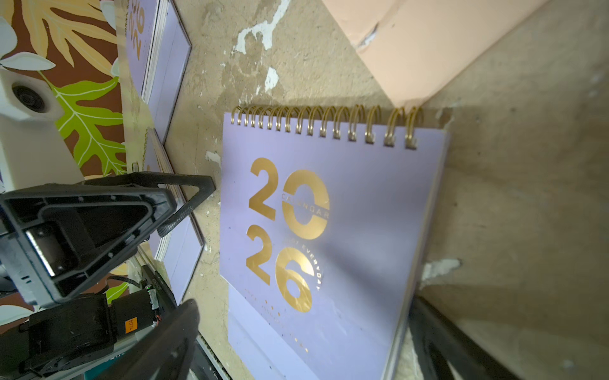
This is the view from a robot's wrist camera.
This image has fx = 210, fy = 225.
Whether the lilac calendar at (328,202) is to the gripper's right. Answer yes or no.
Yes
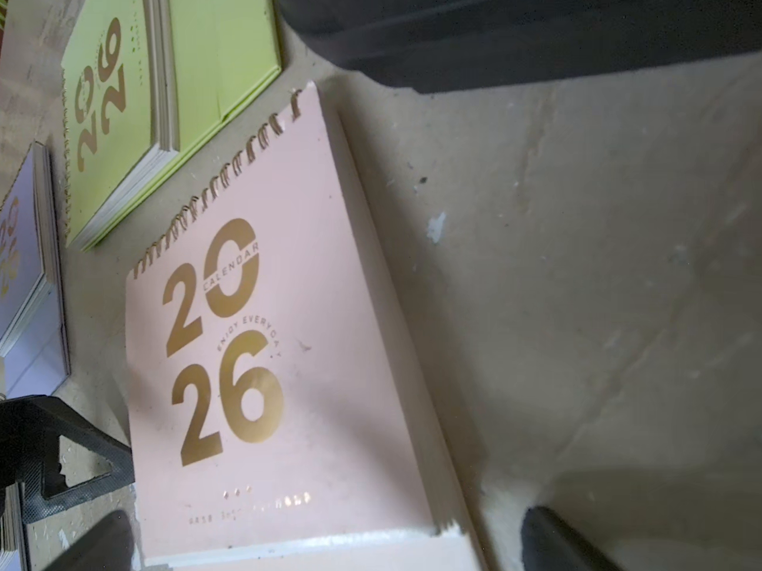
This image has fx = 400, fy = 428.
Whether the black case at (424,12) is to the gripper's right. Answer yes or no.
Yes
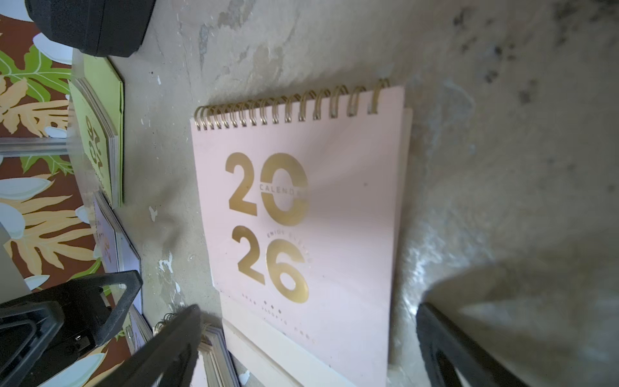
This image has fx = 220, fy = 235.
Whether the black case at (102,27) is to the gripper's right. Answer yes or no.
No
